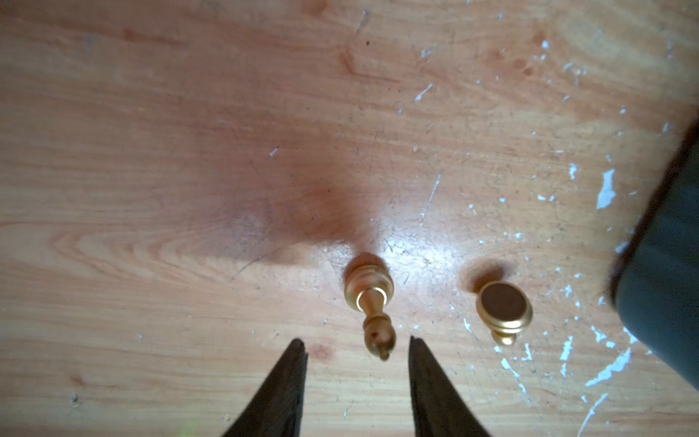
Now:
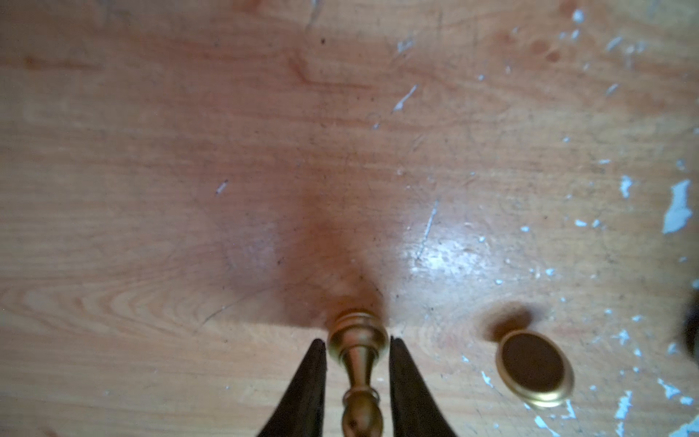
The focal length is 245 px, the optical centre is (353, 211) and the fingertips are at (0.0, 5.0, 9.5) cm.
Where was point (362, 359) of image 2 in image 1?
[378, 297]
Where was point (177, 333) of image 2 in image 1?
[215, 280]
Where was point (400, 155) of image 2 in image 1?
[416, 136]
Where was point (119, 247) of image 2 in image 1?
[176, 199]
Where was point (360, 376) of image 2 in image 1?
[376, 307]
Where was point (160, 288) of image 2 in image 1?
[206, 238]
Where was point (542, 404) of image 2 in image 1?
[509, 331]
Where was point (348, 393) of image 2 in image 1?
[367, 318]
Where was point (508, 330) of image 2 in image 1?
[486, 282]
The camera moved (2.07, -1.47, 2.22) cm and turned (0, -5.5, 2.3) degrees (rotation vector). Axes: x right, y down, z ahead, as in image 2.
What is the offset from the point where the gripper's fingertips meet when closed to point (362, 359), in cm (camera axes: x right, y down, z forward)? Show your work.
Match in image 1: (378, 297)
Lens distortion: small
Without the rotation = (378, 297) rotated by (0, 5.5, -2.3) degrees = (406, 297)
Shift in y = 297 − 359 = -62 px
Pixels from centre = 297 − 211 = 86 px
Depth = (focal length × move down − pixels from centre × move ahead) ÷ shift = (245 × (-1.47) − 86 × 2.22) ÷ (-62) = (-360.15 − 190.92) ÷ (-62) = -551.07 ÷ (-62) = 8.9 cm
Right of the camera ≈ 0.3 cm
Down from the camera ≈ 5.0 cm
From the fingertips = (right, down, depth) − fingertips = (0.3, 5.0, 8.9) − (0.0, 5.0, 9.5) = (0.3, 0.0, -0.6) cm
Would closing now pinch that exact spot? yes
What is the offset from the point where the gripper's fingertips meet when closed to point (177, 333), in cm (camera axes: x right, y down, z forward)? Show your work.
Match in image 1: (215, 280)
Lens distortion: small
Without the rotation = (215, 280) rotated by (0, 5.5, -2.3) degrees = (247, 282)
Shift in x = 247 − 177 = 70 px
Pixels from centre = 247 − 353 = -106 px
Depth = (focal length × move right − pixels from centre × move ahead) ÷ shift = (245 × 2.07 − (-106) × 2.22) ÷ 70 = (507.15 − (-235.32)) ÷ 70 = 742.47 ÷ 70 = 10.6 cm
Right of the camera ≈ -7.6 cm
Down from the camera ≈ 5.0 cm
From the fingertips = (right, down, depth) − fingertips = (-7.6, 5.0, 10.6) − (0.0, 5.0, 9.5) = (-7.6, 0.0, 1.1) cm
Would closing now pinch that exact spot? no
